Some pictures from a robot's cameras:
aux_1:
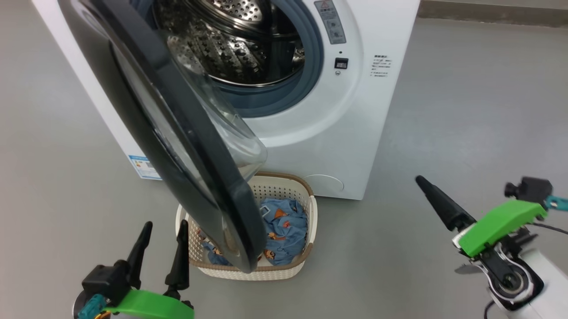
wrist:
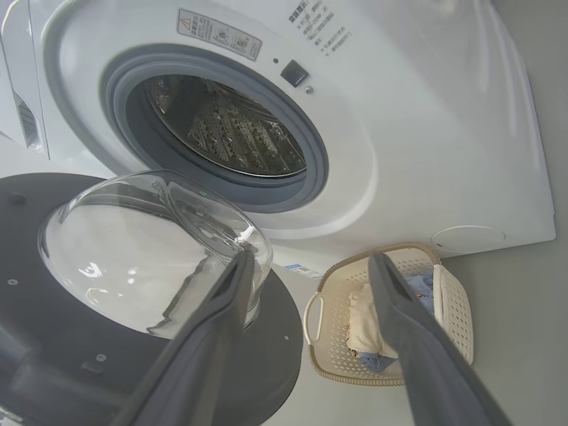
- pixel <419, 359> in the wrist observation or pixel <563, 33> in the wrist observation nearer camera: Pixel <419, 359> in the wrist observation.
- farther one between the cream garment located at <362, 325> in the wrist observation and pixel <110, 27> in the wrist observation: The cream garment located at <362, 325> in the wrist observation.
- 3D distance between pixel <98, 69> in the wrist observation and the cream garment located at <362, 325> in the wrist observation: 56 cm.
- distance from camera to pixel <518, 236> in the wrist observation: 42 cm.
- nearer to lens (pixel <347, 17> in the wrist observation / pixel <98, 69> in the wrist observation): Pixel <347, 17> in the wrist observation.
